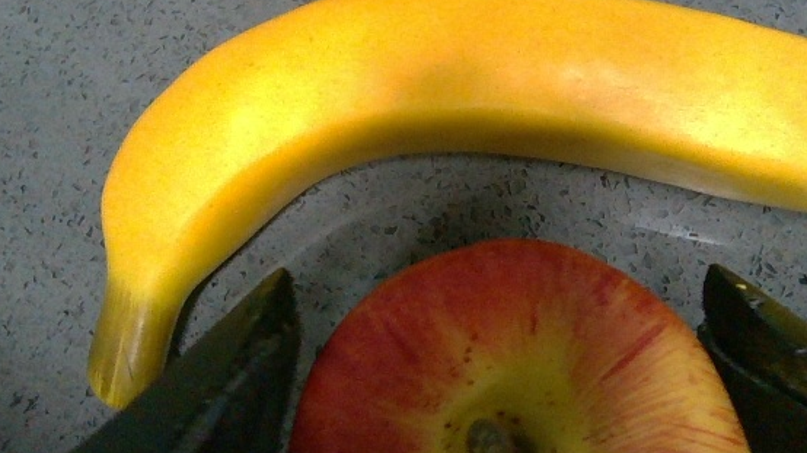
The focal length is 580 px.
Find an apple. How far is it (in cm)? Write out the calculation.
Position in the image: (504, 366)
Endpoints: (312, 366), (713, 366)
Span in pixels = 713 - 312 = 401 px
Physical span: about 5.4 cm
Distance = focal length * physical span / span in pixels = 580 * 5.4 / 401 = 7.8 cm
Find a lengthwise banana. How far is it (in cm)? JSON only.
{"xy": [670, 93], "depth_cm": 11.5}
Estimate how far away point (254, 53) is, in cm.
13.1
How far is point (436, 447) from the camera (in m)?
0.072
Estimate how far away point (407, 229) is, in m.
0.147
